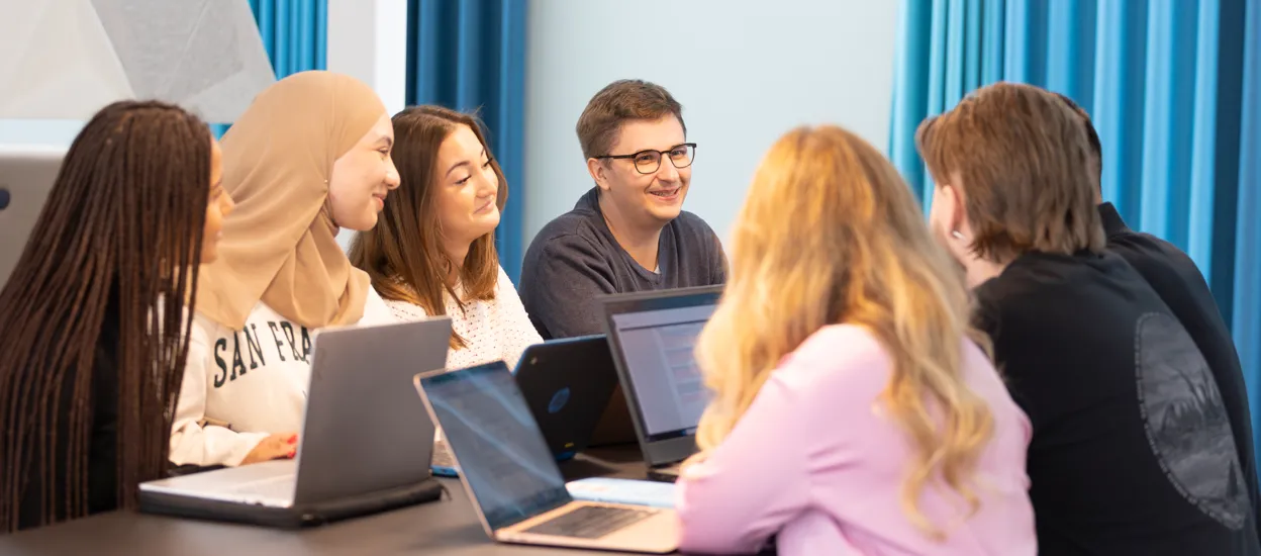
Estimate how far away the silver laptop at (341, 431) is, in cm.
338.0
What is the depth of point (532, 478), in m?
3.367
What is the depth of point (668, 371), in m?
3.722
